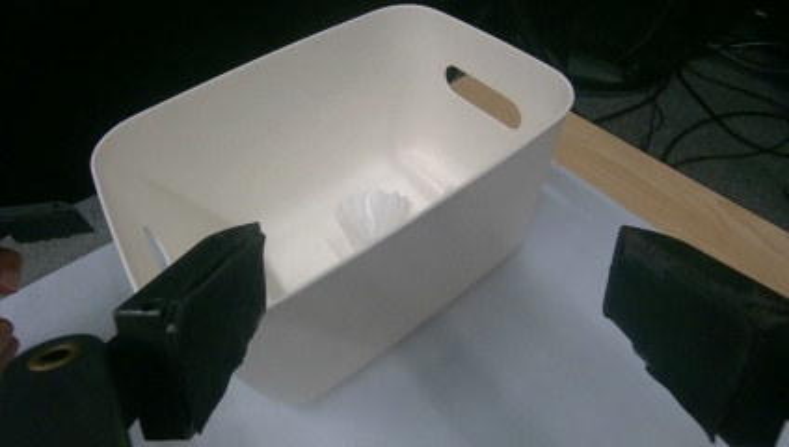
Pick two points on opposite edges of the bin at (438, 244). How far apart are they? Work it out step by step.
Physical size: about 22.3 cm
Edges: (287, 46), (416, 327)
Size in the image = sqrt((416 - 287)^2 + (327 - 46)^2) = 309 px
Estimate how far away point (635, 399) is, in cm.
26.5
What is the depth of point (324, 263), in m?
0.352
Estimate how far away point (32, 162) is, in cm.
103.0
